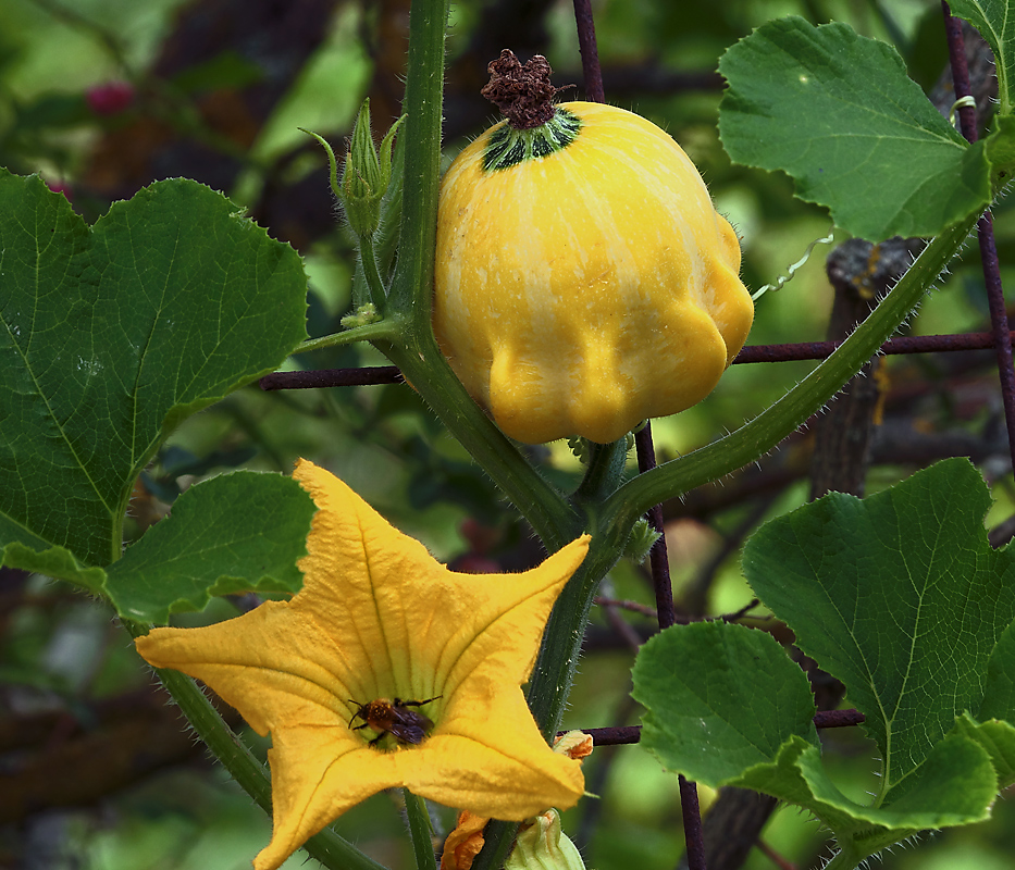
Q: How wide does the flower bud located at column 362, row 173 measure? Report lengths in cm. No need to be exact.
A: Approximately 2 cm.
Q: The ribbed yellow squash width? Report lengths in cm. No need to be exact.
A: Approximately 9 cm.
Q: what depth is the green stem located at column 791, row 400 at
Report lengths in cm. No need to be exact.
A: Approximately 53 cm.
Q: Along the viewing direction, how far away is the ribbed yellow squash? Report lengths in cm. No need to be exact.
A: Approximately 50 cm.
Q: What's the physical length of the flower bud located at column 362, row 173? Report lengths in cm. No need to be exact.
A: Approximately 4 cm.
